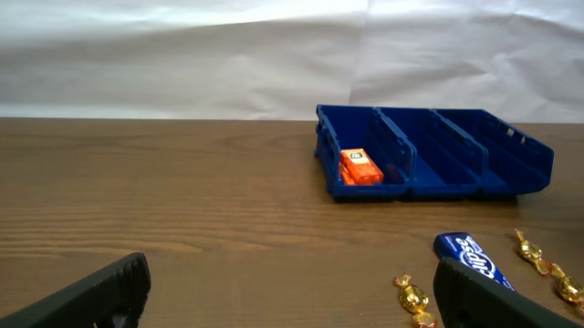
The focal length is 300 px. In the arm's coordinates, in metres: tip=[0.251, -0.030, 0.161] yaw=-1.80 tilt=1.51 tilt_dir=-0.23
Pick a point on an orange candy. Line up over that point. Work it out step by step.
Orange candy: at (359, 168)
Spot straight below the gripper: below the picture
Error right in the picture ≈ 0.089 m
Error up in the picture ≈ 0.278 m
Picture right, in the arm's axes = (cos(yaw), sin(yaw)) = (cos(-1.80), sin(-1.80)) = (-0.227, -0.974)
Picture up, in the arm's axes = (-sin(yaw), cos(yaw)) = (0.974, -0.227)
Move = error right × picture right + error up × picture up = 0.089 × (-0.227, -0.974) + 0.278 × (0.974, -0.227) = (0.251, -0.150) m
Goal = tip + move = (0.251, -0.030) + (0.251, -0.150) = (0.502, -0.180) m
Length of the move = √(0.251² + (-0.150)²) = 0.292 m
Already lined up (within 0.02 m)? 0.292 ≥ 0.02, so no
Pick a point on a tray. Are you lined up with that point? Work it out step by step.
Tray: at (366, 189)
Spot straight below the gripper: below the picture
Error right in the picture ≈ 0.098 m
Error up in the picture ≈ 0.255 m
Picture right, in the arm's axes = (cos(yaw), sin(yaw)) = (cos(-1.80), sin(-1.80)) = (-0.227, -0.974)
Picture up, in the arm's axes = (-sin(yaw), cos(yaw)) = (0.974, -0.227)
Move = error right × picture right + error up × picture up = 0.098 × (-0.227, -0.974) + 0.255 × (0.974, -0.227) = (0.226, -0.153) m
Goal = tip + move = (0.251, -0.030) + (0.226, -0.153) = (0.477, -0.183) m
Length of the move = √(0.226² + (-0.153)²) = 0.273 m
Lined up (within 0.02 m)? 0.273 ≥ 0.02, so no
